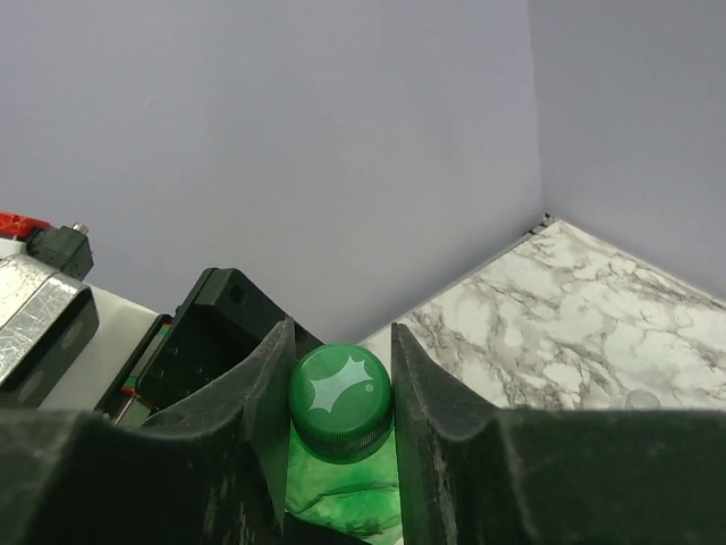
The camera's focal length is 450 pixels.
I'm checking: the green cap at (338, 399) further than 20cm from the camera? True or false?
False
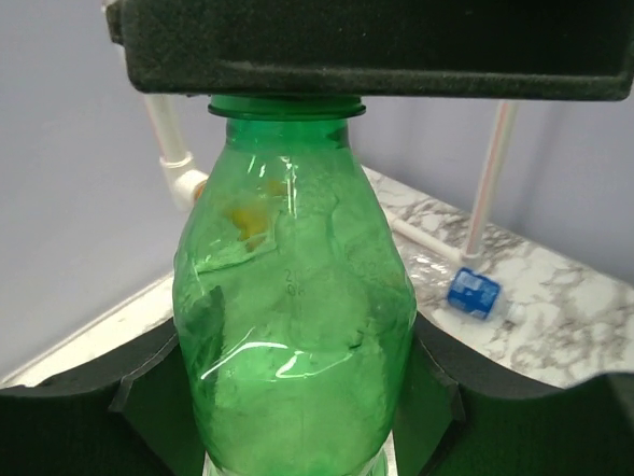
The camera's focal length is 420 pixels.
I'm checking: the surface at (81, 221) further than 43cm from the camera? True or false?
True
